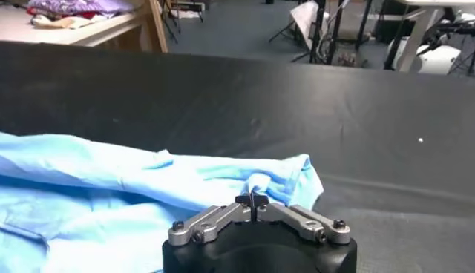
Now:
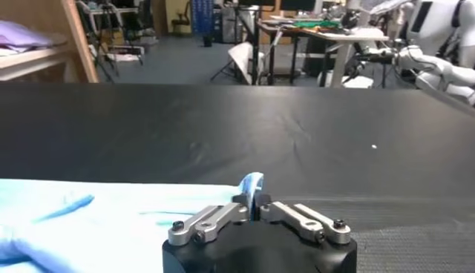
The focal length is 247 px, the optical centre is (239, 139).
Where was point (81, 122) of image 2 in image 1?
[163, 91]
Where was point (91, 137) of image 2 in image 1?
[172, 106]
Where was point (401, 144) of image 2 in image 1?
[452, 140]
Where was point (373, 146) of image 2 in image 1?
[419, 139]
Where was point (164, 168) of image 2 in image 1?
[229, 138]
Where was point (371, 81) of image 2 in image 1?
[458, 52]
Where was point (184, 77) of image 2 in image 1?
[242, 38]
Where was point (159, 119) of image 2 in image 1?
[224, 94]
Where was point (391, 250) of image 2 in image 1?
[406, 230]
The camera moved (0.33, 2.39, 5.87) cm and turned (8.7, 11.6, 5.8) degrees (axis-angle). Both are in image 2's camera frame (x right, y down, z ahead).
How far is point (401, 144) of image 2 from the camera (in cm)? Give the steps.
In image 1: (452, 140)
Lens distortion: small
Corrected for the turn = (452, 140) rotated by (-8.7, -11.6, -5.8) degrees = (379, 159)
Shift in x = 379 − 401 = -22 px
Pixels from centre = 379 − 239 = 140 px
Depth = (focal length × move right − pixels from centre × move ahead) / shift = (247 × 0.33 − 140 × 5.87) / (-22) = (81.51 − 821.8) / (-22) = -740.29 / (-22) = 33.6 cm
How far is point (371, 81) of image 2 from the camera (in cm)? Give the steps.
In image 1: (458, 52)
Lens distortion: small
Corrected for the turn = (458, 52) rotated by (-8.7, -11.6, -5.8) degrees = (369, 85)
Shift in y = 85 − 81 = 4 px, too small to triangulate
Estimated depth ≈ 256.2 cm
